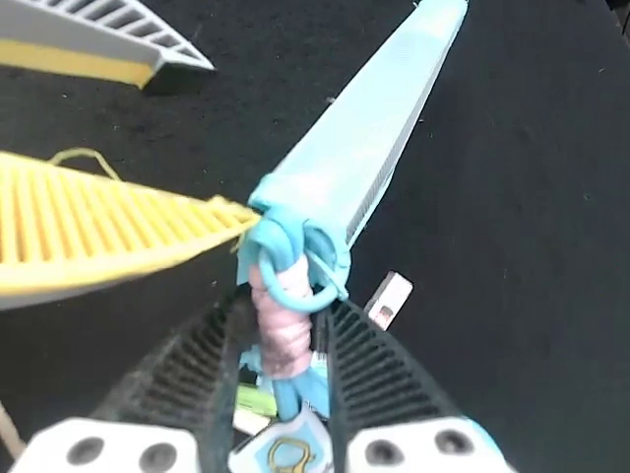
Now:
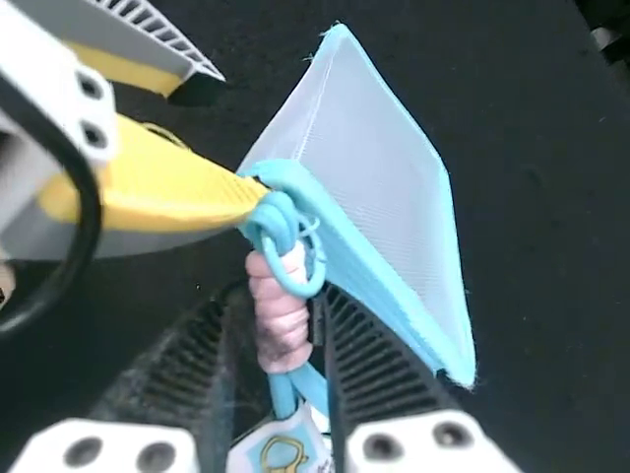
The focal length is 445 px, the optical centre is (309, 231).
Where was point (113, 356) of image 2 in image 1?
[108, 308]
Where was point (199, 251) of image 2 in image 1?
hidden
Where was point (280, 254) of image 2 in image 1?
moved
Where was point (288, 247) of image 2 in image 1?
moved
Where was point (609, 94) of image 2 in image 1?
[603, 23]
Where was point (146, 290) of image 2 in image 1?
hidden
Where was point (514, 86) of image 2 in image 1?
[500, 20]
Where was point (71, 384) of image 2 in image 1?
[72, 334]
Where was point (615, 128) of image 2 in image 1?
[607, 60]
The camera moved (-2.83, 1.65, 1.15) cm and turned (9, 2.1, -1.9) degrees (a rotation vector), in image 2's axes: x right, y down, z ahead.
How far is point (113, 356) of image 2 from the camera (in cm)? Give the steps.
Match in image 1: (108, 308)
Lens distortion: small
Corrected for the turn = (108, 308) rotated by (-9, -2.1, 1.9) degrees = (76, 377)
Disparity in x = 76 - 113 = -37 px
Pixels from centre = 76 - 309 = -233 px
Depth = (focal length * move right - pixels from centre * move ahead) / disparity = (445 * (-2.83) - (-233) * 1.15) / (-37) = (-1259.35 - (-267.95)) / (-37) = -991.4 / (-37) = 26.8 cm
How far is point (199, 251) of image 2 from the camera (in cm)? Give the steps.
Match in image 1: hidden, so can't triangulate
Estimated depth: about 29.0 cm
